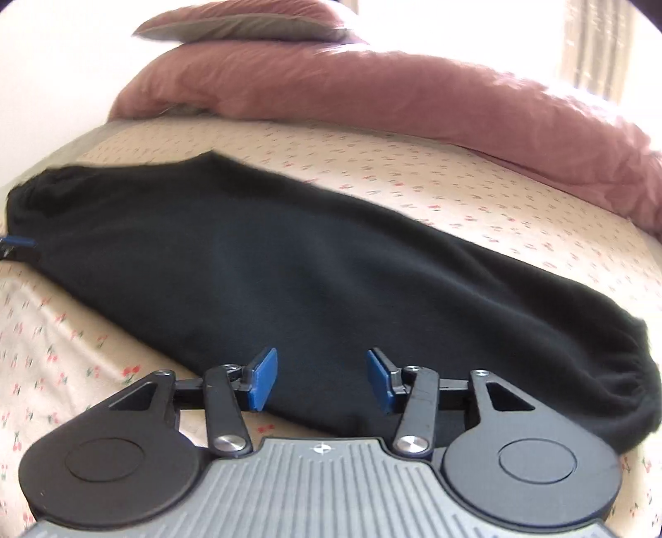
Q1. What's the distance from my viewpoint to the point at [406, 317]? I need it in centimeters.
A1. The camera is 21.2 cm from the point at [406, 317].

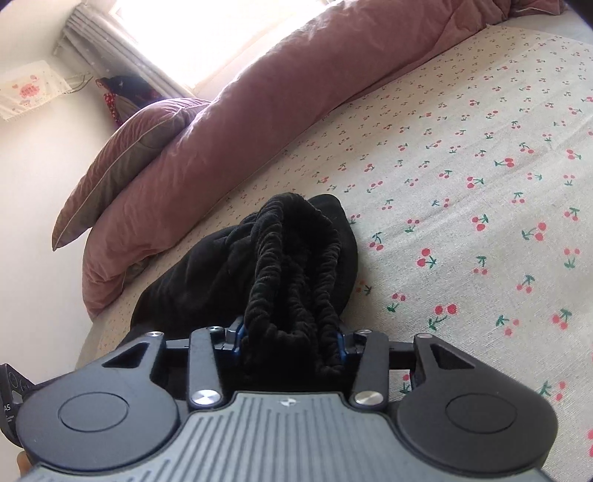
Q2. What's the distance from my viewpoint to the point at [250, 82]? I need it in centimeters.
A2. The camera is 43.3 cm from the point at [250, 82].

